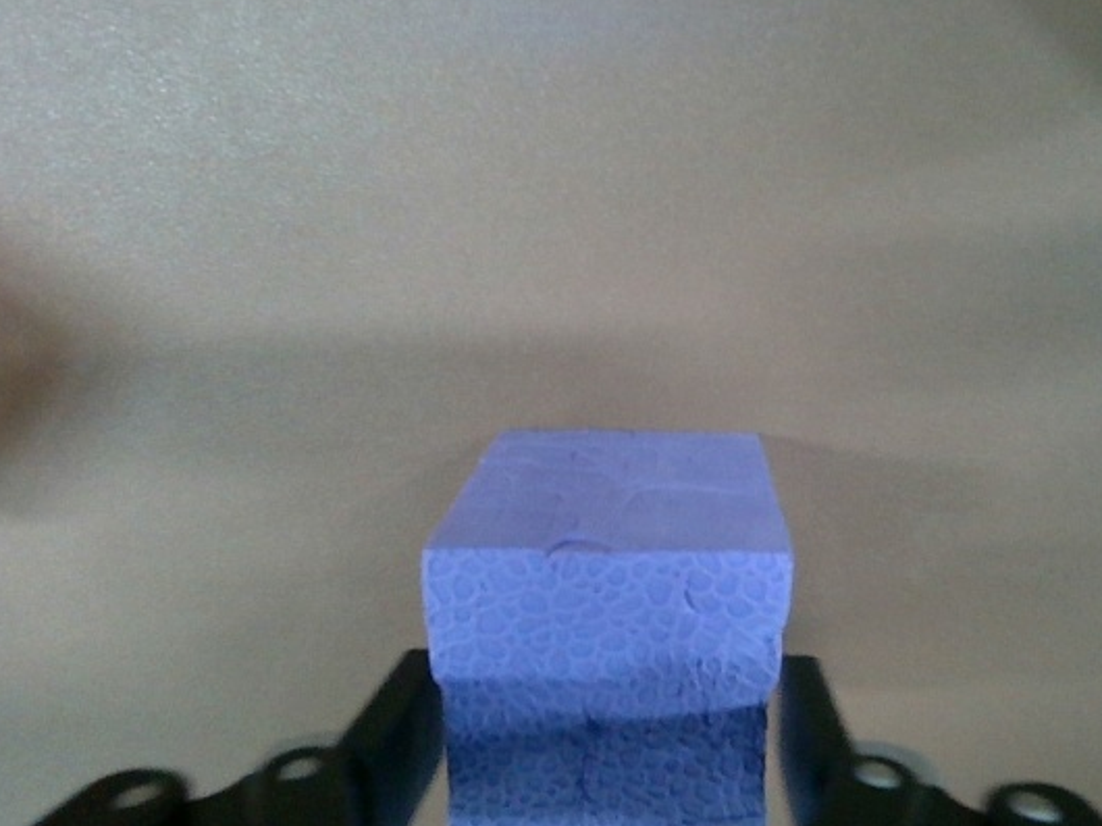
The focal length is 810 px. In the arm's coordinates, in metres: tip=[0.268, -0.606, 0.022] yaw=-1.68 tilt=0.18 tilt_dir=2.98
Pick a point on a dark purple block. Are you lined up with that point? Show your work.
Dark purple block: at (610, 523)
Going straight down, the gripper lands at: (610, 713)
Gap right in the image ≈ 0.003 m
Gap up in the image ≈ 0.051 m
Image right, in the arm's axes = (cos(yaw), sin(yaw)) = (cos(-1.68), sin(-1.68)) = (-0.109, -0.994)
Image up, in the arm's axes = (-sin(yaw), cos(yaw)) = (0.994, -0.109)
Move = gap right × image right + gap up × image up = 0.003 × (-0.109, -0.994) + 0.051 × (0.994, -0.109) = (0.050, -0.009) m
Goal = tip + move = (0.268, -0.606) + (0.050, -0.009) = (0.318, -0.615) m
Length of the move = √(0.050² + (-0.009)²) = 0.051 m
Lined up (within 0.02 m)? 0.051 ≥ 0.02, so no
